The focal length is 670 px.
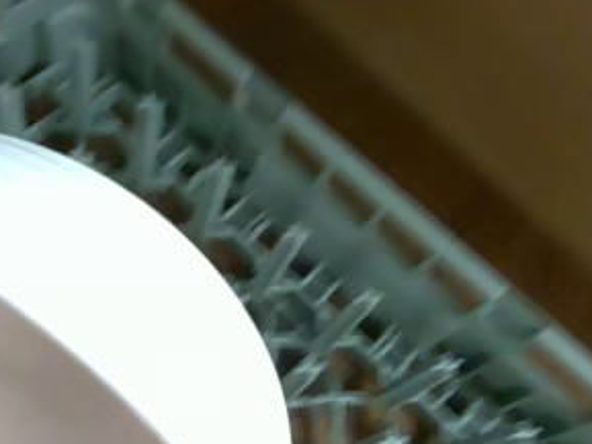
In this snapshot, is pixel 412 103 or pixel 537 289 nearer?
pixel 537 289

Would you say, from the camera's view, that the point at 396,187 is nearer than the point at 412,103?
Yes

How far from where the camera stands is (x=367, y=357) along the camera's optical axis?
419 millimetres

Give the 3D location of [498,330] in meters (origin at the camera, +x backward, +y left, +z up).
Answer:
(-0.384, -0.117, -0.063)

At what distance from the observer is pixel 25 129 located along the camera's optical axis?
41.3 centimetres

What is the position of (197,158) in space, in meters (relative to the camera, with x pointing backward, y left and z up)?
(-0.448, 0.066, 0.042)

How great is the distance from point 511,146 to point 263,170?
20.7cm

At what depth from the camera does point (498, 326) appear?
0.38 m

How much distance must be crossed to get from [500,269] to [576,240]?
0.228 feet

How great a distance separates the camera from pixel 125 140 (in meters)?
0.44

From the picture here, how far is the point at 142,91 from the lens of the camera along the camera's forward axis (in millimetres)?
452

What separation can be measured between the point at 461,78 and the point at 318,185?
173mm

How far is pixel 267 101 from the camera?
39.2cm

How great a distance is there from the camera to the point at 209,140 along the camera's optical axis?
1.438ft

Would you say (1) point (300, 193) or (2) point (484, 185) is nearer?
(1) point (300, 193)

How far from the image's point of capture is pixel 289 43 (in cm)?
54.8

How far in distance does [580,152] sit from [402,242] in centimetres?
17.4

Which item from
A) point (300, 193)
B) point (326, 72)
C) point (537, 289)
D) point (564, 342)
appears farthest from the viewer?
point (326, 72)

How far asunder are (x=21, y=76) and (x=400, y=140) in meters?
0.28

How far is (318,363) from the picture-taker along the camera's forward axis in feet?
1.33

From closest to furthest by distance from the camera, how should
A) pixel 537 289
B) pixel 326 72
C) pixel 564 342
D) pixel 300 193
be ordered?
pixel 564 342 → pixel 300 193 → pixel 537 289 → pixel 326 72

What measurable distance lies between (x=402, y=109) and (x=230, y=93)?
0.19m

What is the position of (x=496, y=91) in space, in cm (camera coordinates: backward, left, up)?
(-49.3, -14.6, 9.5)
